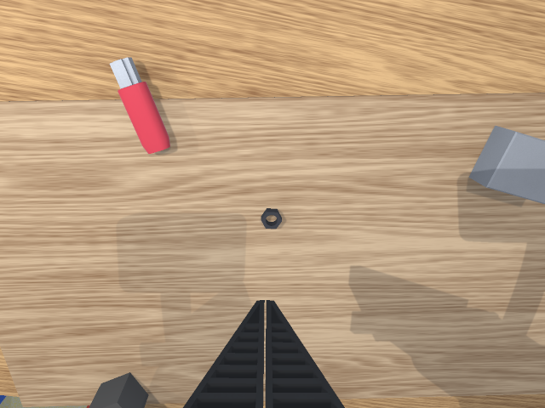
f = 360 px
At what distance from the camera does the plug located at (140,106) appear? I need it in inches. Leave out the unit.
8.6
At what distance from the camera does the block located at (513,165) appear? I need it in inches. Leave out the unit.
8.8
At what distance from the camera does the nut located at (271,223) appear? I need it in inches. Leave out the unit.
10.1
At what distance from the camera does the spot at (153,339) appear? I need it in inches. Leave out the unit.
11.7
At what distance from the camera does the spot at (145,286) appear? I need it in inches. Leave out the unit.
11.0
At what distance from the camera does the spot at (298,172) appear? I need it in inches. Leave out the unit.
9.7
